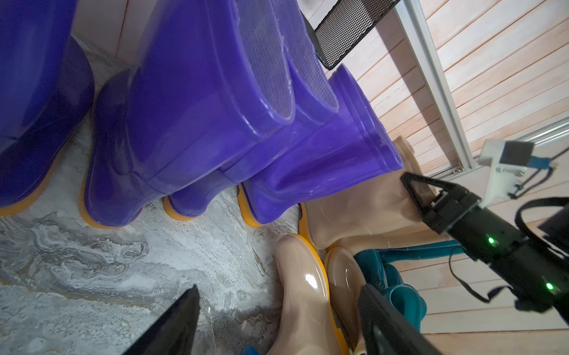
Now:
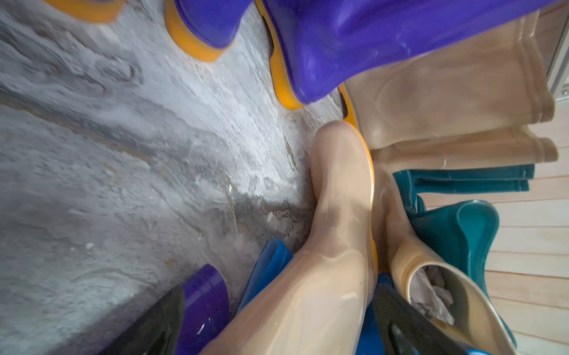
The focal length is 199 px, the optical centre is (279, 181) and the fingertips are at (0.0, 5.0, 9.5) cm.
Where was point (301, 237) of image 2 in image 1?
[274, 336]
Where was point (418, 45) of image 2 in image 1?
[324, 193]
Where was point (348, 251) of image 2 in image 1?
[305, 348]
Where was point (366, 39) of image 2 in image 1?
[292, 192]
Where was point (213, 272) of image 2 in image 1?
out of view
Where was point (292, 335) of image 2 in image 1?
out of view
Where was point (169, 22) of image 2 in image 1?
[165, 205]
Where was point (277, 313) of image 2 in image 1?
out of view
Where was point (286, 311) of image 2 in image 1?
out of view
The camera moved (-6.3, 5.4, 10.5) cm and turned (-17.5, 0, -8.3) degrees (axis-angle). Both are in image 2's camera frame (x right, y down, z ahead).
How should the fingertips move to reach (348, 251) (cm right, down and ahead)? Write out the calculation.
Same point in image 1: (305, 348)
Lens distortion: small
With the camera's turn undone = (305, 348) rotated by (17.5, 0, 8.3) degrees = (284, 265)
Parallax in x = 284 - 348 = -64 px
Pixels from centre = 284 - 279 = 5 px
Depth = (focal length × move right - pixels from centre × move ahead) / parallax = (199 × (-6.3) - 5 × 10.5) / (-64) = (-1253.7 - 52.5) / (-64) = -1306.2 / (-64) = 20.4 cm
Right of the camera ≈ 7.1 cm
Down from the camera ≈ 6.7 cm
Offset = (right, down, depth) - fingertips = (7.1, 6.7, 20.4) - (0.0, 5.0, 9.5) = (7.1, 1.7, 10.9) cm
Between the fingers? no
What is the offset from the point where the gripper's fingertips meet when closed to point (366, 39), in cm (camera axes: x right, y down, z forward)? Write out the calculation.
Same point in image 1: (292, 192)
Lens distortion: small, but non-square pixels can throw off triangulation
Depth by eye ≈ 19.5 cm
Right of the camera ≈ 8.6 cm
Down from the camera ≈ -13.1 cm
Offset = (right, down, depth) - fingertips = (8.6, -13.1, 19.5) - (0.0, 5.0, 9.5) = (8.6, -18.1, 10.0) cm
Between the fingers? no
